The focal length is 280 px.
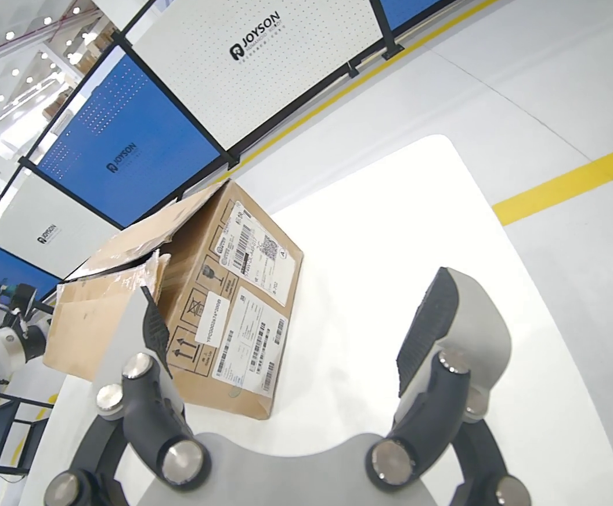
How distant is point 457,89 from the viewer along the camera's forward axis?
126.6 centimetres

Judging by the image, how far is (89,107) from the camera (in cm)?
195.9

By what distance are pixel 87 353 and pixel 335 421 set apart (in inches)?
10.54

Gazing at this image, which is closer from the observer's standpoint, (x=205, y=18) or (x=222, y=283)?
(x=222, y=283)

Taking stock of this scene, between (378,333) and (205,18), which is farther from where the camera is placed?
(205,18)

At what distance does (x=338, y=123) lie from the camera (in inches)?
67.50

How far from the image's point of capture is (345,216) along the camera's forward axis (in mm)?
420

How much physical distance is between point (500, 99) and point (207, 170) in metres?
2.178

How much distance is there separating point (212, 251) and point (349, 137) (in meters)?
1.463

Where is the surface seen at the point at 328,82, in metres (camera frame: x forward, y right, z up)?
(2.083, 0.159, 1.275)

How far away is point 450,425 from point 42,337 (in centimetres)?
63.0

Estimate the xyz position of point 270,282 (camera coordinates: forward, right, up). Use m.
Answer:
(0.347, -0.046, -0.041)

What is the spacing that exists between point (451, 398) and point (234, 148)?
256.8 centimetres

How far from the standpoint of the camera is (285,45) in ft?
6.217

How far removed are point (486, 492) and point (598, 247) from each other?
952mm

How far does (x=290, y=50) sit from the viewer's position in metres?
1.923

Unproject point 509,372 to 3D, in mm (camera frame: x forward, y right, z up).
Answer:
(222, 167, -99)

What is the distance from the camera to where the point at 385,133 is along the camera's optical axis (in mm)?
1391

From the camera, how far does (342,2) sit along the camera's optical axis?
1742 millimetres

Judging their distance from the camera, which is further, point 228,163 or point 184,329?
point 228,163

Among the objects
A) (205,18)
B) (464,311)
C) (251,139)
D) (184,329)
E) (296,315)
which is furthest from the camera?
(251,139)

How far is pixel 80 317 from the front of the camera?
330 mm

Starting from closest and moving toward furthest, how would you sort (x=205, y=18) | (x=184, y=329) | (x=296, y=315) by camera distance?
(x=184, y=329) → (x=296, y=315) → (x=205, y=18)
